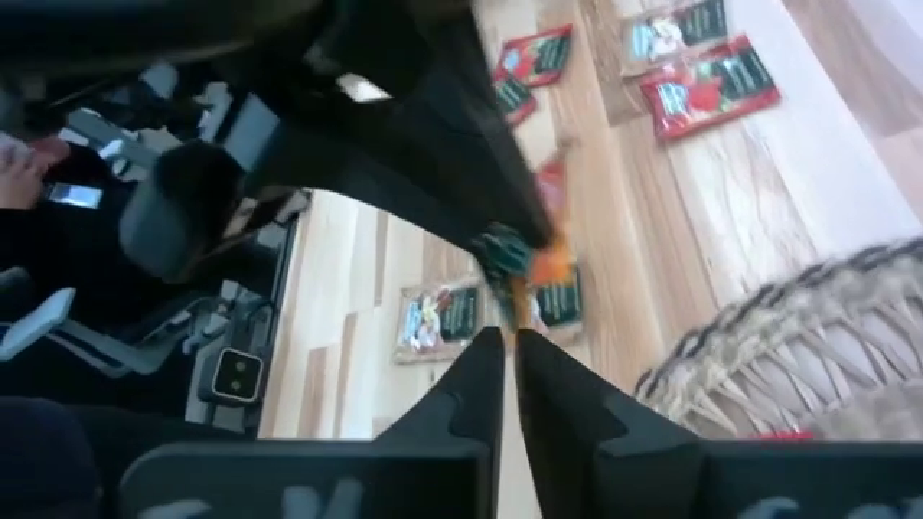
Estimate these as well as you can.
what correction lines the end effector up with the red tea sachet near (x=713, y=87)? horizontal and vertical
Answer: right by 16.2 cm, then up by 5.6 cm
With 38 cm more along my pointing direction, would I still be short of the red tea sachet near (x=713, y=87)?
Answer: no
